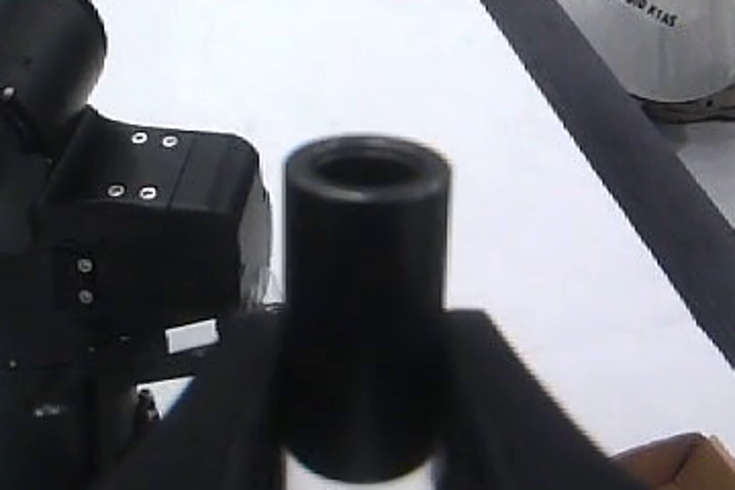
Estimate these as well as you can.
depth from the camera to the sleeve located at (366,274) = 4 inches
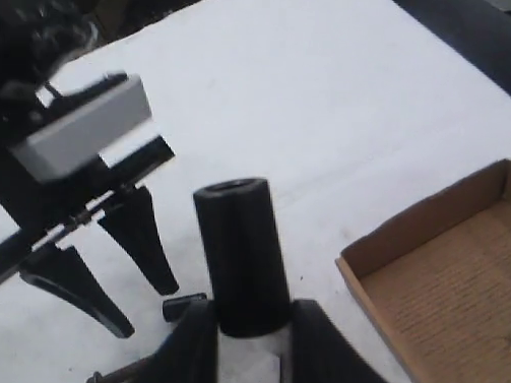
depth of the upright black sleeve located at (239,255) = 4 inches
